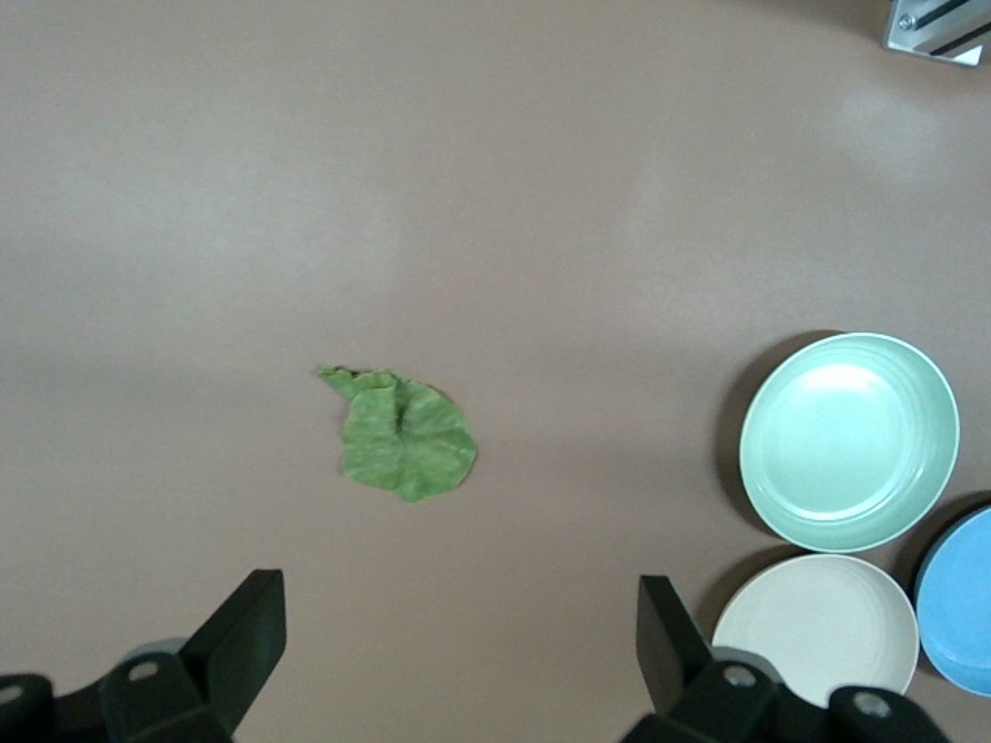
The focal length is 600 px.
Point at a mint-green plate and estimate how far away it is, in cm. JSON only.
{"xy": [852, 426], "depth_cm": 53.8}
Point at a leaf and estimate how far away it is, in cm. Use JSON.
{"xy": [411, 448], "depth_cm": 51.3}
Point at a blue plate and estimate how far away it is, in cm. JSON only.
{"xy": [954, 576], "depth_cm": 55.9}
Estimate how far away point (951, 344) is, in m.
0.54
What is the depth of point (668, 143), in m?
0.50
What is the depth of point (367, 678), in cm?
55.3
